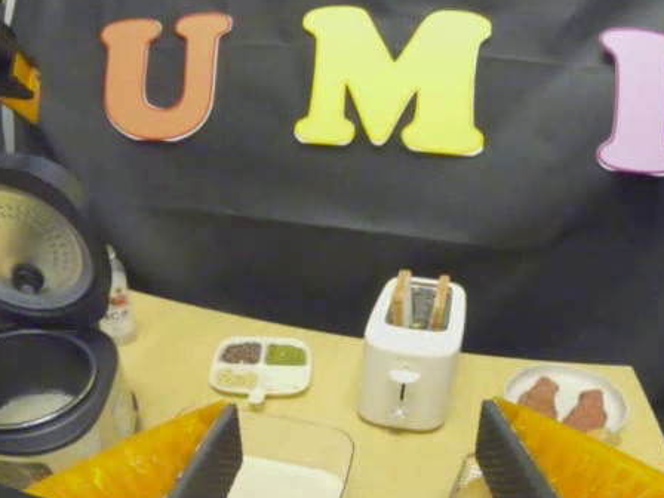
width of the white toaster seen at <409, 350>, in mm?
116 millimeters
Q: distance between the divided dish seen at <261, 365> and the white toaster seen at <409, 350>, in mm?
287 millimeters
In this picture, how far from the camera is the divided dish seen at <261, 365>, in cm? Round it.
73 centimeters
